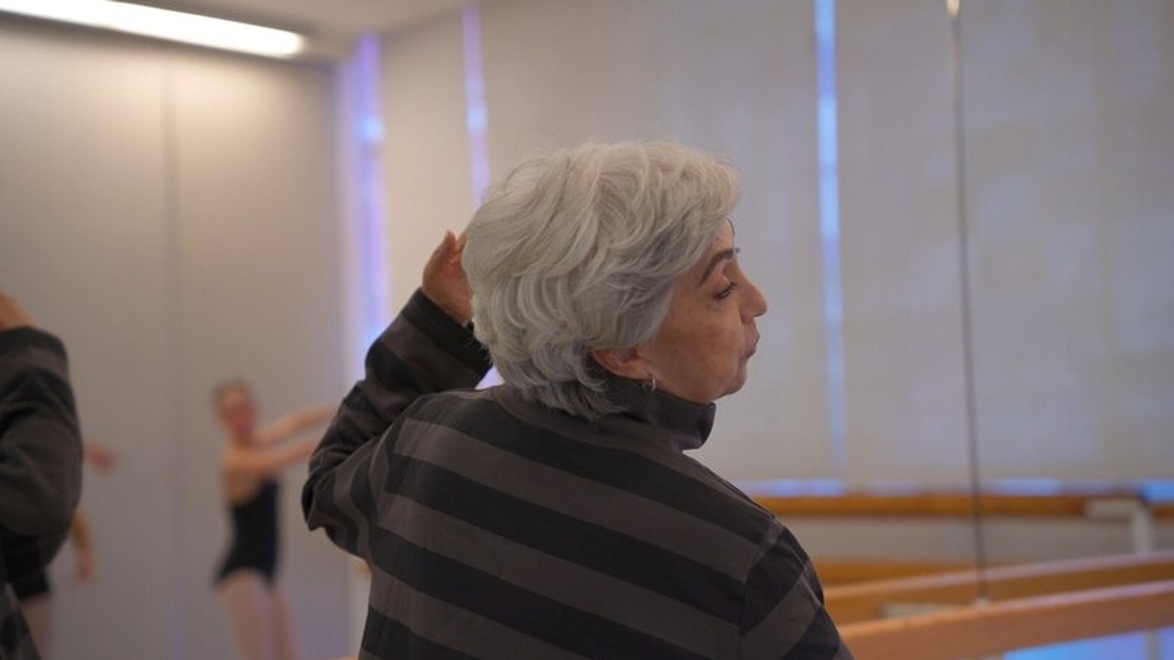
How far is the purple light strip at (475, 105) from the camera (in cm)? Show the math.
Opposite edges: (470, 6), (481, 201)
Physical span ≈ 27.7 cm
Span in pixels = sqrt((481 - 470)^2 + (201 - 6)^2) = 195 px
Focal length ≈ 1520 px
Depth = focal length * physical span / span in pixels = 1520 * 27.7 / 195 = 215.9 cm
